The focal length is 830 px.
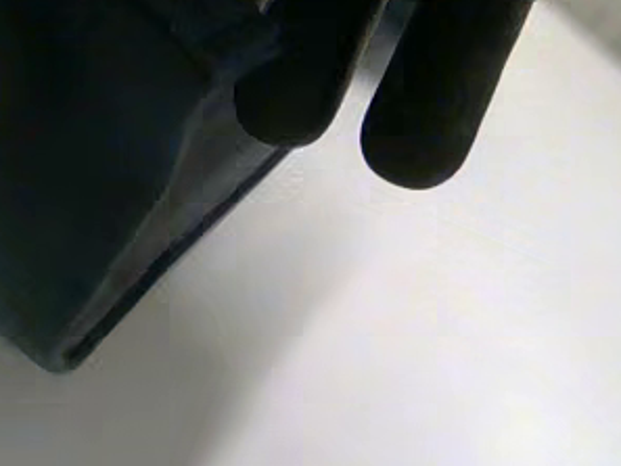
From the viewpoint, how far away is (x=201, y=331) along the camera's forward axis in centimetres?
20.7

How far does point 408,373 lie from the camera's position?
248 millimetres

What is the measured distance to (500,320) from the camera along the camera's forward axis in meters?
0.296

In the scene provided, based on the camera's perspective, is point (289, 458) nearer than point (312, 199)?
Yes

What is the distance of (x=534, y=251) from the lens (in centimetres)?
34.5

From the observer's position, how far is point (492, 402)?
26.5cm

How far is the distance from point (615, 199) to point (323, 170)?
0.710ft

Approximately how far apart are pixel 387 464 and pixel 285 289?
0.052 m

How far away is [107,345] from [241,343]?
1.52 inches

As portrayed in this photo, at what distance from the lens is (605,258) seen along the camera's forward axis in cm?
38.2

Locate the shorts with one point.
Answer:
(61, 222)

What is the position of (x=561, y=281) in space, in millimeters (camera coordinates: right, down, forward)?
(95, 18, 342)

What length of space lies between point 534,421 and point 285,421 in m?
0.098

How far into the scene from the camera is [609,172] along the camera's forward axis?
0.463 m

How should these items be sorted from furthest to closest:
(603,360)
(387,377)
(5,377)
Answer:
(603,360) → (387,377) → (5,377)

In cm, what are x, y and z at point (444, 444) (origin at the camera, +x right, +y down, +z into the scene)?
(3.5, 5.7, 23.9)

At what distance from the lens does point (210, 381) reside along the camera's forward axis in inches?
7.85

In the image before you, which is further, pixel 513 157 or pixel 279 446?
pixel 513 157
